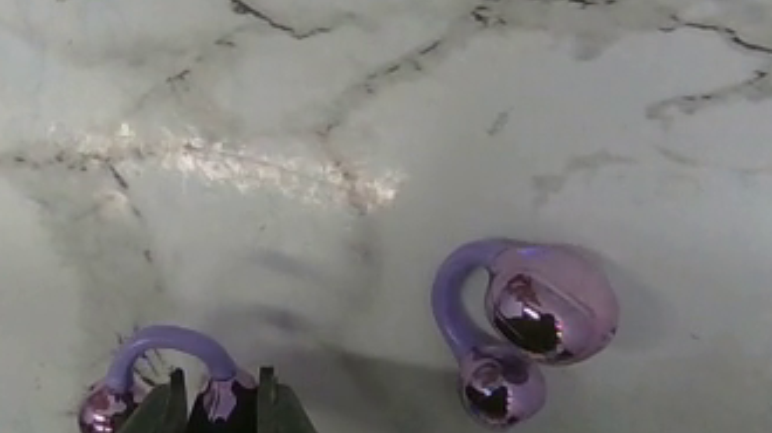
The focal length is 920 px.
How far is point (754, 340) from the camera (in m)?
0.128
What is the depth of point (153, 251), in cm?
16.5
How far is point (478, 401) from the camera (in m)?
0.139
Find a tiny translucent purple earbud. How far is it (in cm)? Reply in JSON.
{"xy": [501, 389], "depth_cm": 13.7}
